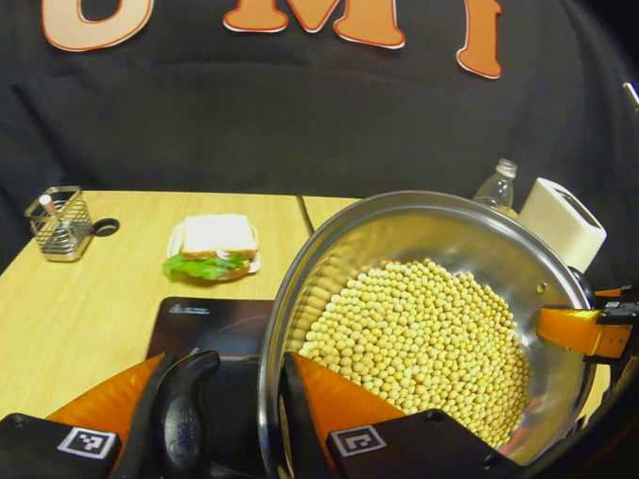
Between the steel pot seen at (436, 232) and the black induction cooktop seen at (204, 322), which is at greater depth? black induction cooktop
